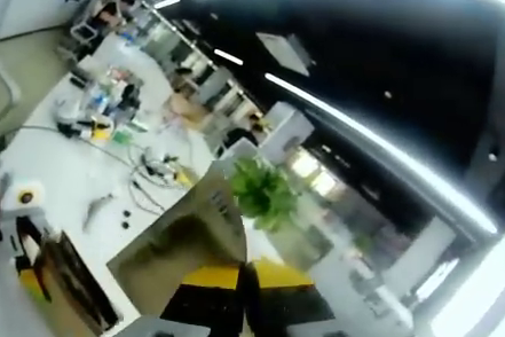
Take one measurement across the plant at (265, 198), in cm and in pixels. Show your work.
Actual size ≈ 29.8 cm
Opposite edges: (243, 159), (280, 224)
Size in the image = √((280 − 243)² + (224 − 159)²) = 75 px
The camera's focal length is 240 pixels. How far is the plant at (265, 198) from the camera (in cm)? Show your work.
Distance = focal length × actual size ÷ size in the image = 240 × 29.8 ÷ 75 = 95.4 cm
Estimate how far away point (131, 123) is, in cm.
80.6
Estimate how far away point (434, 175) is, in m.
3.002
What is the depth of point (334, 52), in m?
3.094
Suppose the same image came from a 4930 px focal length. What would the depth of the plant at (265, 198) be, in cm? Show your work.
Distance = focal length × actual size ÷ size in the image = 4930 × 29.8 ÷ 75 = 1958.9 cm
